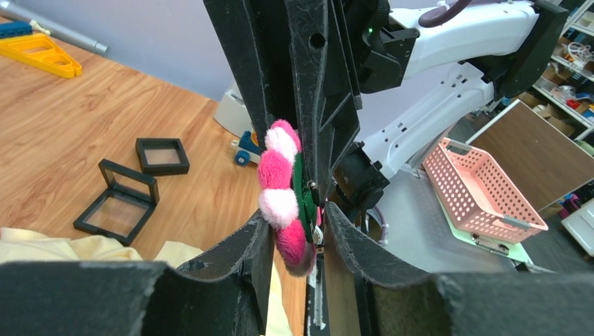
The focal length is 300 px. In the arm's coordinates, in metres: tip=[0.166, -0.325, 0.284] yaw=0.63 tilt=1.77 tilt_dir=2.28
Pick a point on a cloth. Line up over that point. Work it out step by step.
Cloth: pixel (25, 245)
Where the gripper would land: (299, 206)
Error right in the image ≈ -0.179 m
Error up in the image ≈ 0.049 m (measured parallel to the ground, though from here the point appears below the landing spot)
Image right, in the arm's axes = (cos(yaw), sin(yaw)) = (cos(0.63), sin(0.63)) = (0.808, 0.589)
Image up, in the arm's axes = (-sin(yaw), cos(yaw)) = (-0.589, 0.808)
Move = error right × image right + error up × image up = -0.179 × (0.808, 0.589) + 0.049 × (-0.589, 0.808) = (-0.173, -0.066) m
New position = tip + move = (0.166, -0.325) + (-0.173, -0.066) = (-0.007, -0.391) m
Distance to move = √((-0.173)² + (-0.066)²) = 0.185 m
Lined up to begin with (within 0.02 m)? 0.185 ≥ 0.02, so no
